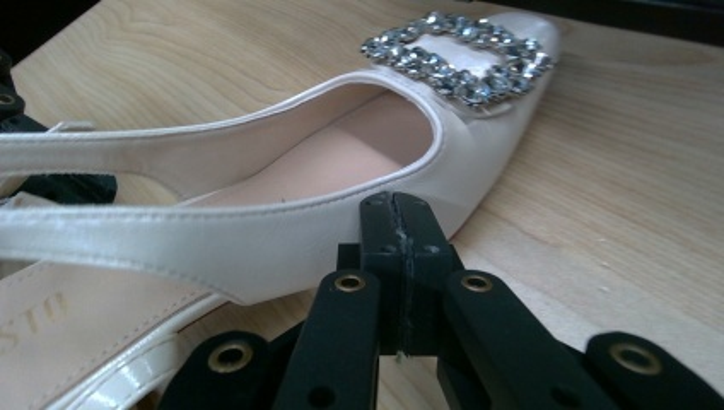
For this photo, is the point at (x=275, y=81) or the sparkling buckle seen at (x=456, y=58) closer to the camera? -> The sparkling buckle seen at (x=456, y=58)
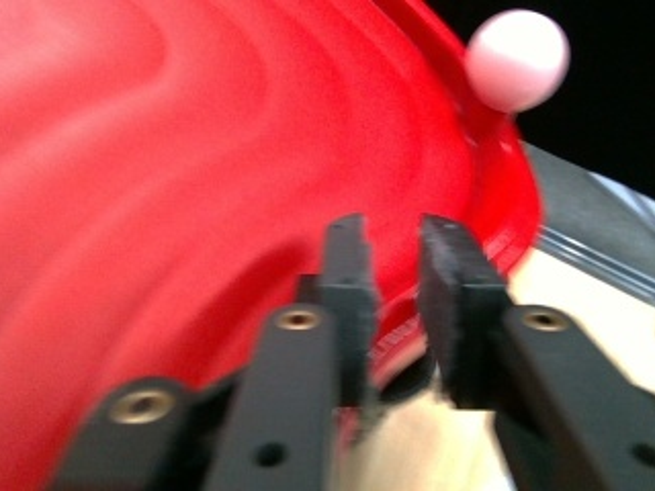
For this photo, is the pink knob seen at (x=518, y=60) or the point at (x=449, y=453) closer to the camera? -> The pink knob seen at (x=518, y=60)
